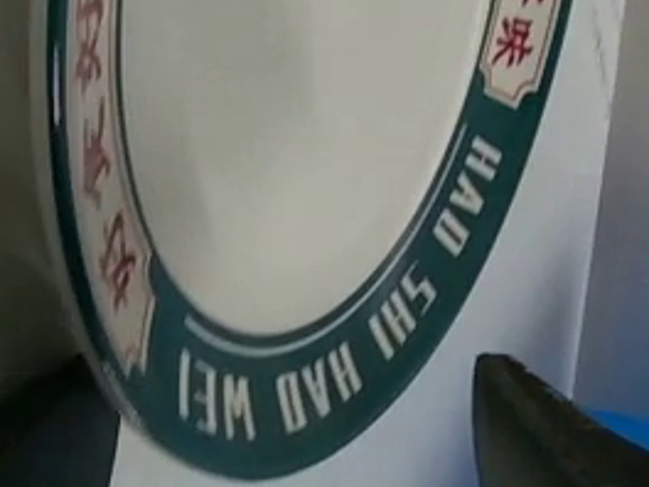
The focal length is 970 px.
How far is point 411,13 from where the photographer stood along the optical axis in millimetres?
204

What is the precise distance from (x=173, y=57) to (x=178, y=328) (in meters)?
0.04

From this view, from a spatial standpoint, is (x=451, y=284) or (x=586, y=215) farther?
(x=586, y=215)

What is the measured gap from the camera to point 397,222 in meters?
0.22

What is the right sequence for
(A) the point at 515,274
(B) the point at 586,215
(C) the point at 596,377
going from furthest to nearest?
1. (C) the point at 596,377
2. (B) the point at 586,215
3. (A) the point at 515,274

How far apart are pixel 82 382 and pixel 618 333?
1.403 feet

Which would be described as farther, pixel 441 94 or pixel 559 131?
pixel 559 131

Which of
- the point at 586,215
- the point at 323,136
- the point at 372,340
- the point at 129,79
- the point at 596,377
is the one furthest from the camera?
the point at 596,377

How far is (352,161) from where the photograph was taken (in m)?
0.20

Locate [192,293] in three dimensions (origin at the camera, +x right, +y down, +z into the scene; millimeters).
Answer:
(-22, 9, 163)

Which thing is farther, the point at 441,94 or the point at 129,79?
the point at 441,94

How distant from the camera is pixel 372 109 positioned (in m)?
0.20

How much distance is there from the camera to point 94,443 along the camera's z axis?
0.13 m

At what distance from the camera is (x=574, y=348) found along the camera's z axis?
47.7 centimetres

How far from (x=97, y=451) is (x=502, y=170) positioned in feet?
0.48

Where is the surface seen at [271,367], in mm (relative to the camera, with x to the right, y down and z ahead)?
(-10, 24, 183)

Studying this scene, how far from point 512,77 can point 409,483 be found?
13.6cm

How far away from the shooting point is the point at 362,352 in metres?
0.21

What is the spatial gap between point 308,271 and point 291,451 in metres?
0.04

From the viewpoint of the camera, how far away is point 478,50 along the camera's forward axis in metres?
0.23

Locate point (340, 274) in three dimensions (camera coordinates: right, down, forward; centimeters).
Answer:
(0.3, 0.7, 20.8)

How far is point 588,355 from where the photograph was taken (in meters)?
0.53

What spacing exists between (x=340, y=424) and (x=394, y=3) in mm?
87
